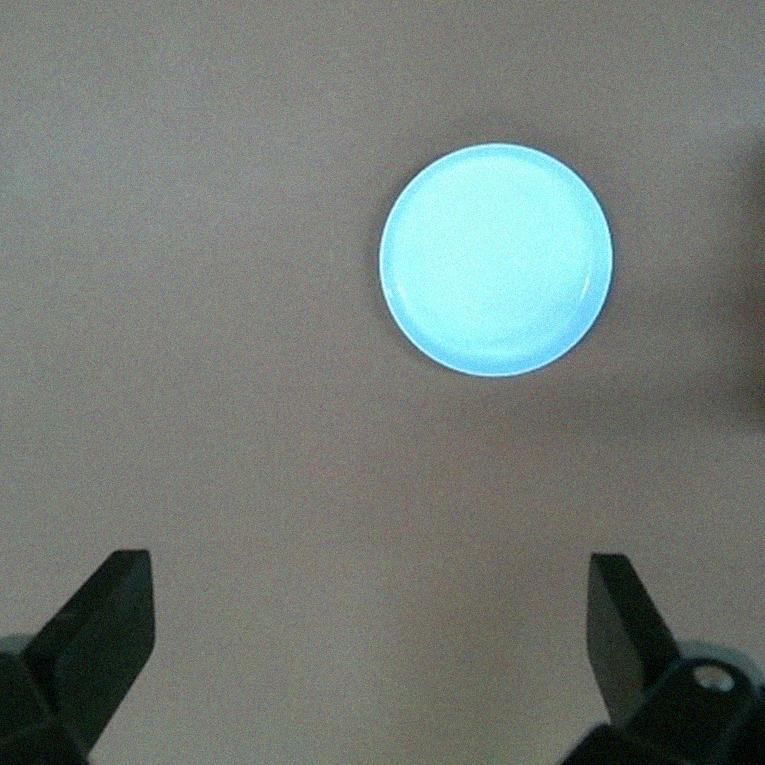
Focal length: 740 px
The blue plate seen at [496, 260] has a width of 18.7 cm.
